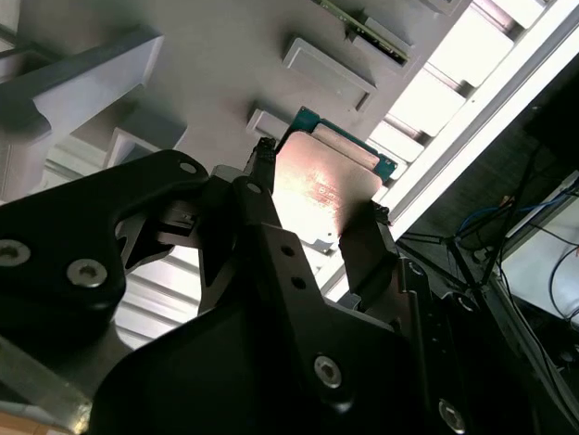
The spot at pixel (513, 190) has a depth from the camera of 123cm.
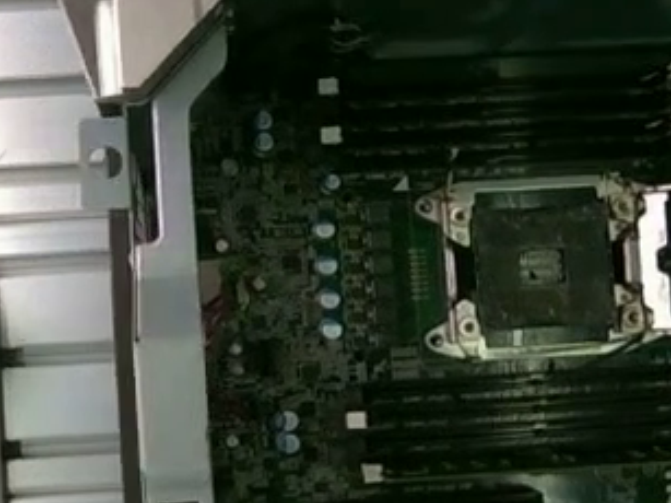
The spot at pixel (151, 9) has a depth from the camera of 21cm.
